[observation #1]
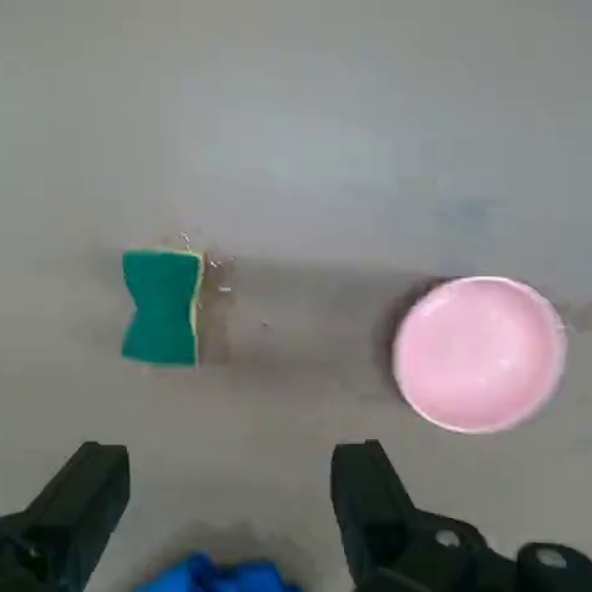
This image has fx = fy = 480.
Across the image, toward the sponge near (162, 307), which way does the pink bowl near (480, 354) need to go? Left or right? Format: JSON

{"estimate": "left"}

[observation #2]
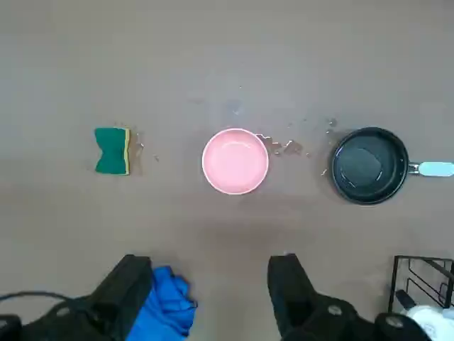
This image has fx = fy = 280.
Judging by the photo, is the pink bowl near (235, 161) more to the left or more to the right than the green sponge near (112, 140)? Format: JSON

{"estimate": "right"}

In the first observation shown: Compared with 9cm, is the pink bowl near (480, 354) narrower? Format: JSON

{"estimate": false}

